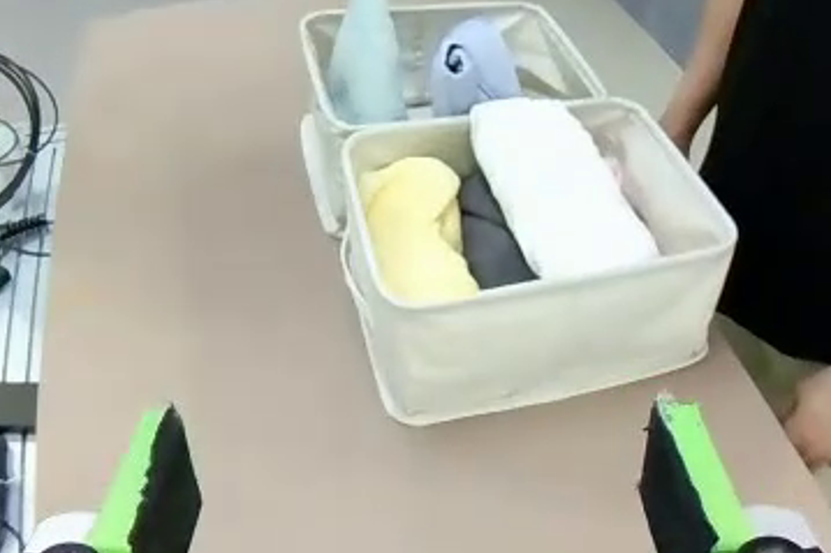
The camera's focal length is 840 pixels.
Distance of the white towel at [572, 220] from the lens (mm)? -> approximately 636 mm
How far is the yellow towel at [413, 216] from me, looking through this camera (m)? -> approximately 0.708 m
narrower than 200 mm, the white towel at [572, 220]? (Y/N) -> Y
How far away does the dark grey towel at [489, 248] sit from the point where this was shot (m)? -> approximately 0.700 m
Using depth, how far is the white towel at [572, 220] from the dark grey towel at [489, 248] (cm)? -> approximately 9.1 cm
